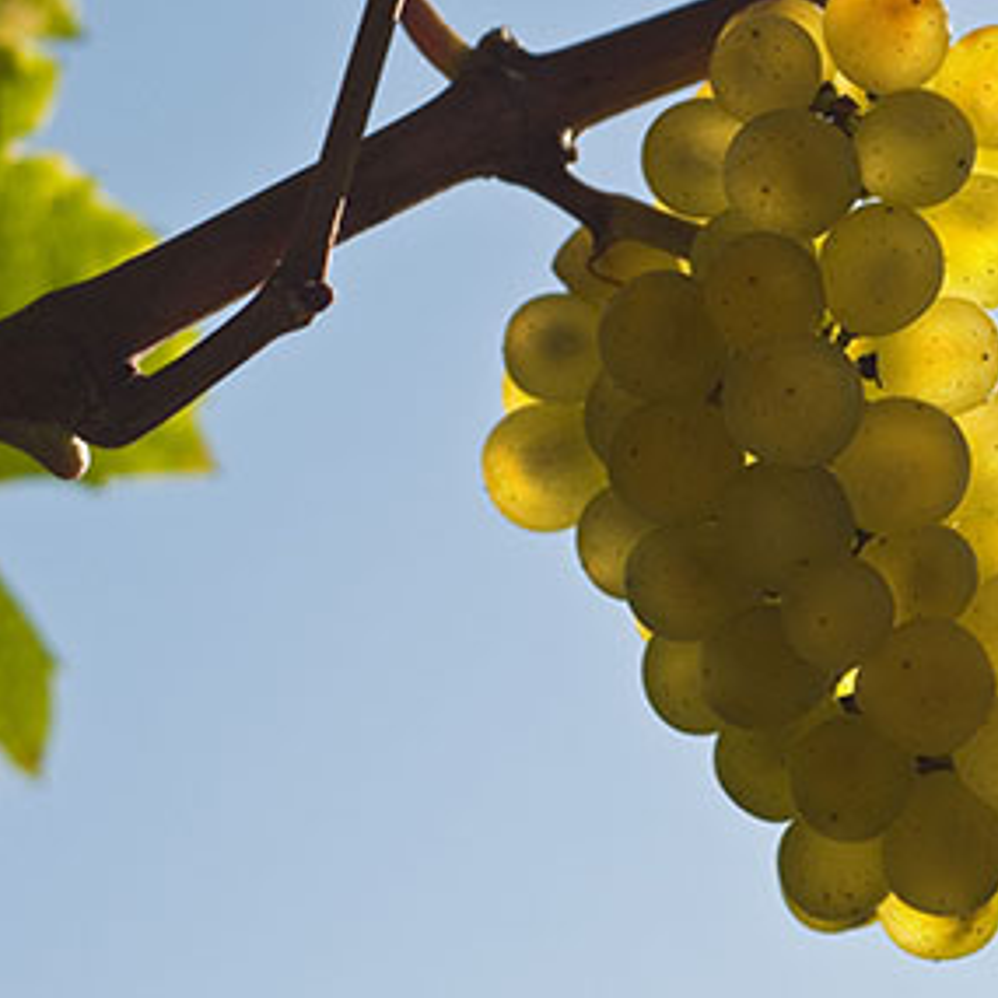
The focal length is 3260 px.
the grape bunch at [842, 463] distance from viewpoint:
36.8 centimeters.
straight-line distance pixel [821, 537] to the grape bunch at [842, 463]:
1.1 centimeters.
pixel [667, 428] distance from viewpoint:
37.0 centimeters.
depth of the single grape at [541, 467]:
39.2 centimeters.
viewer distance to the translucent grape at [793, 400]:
35.7 centimeters.
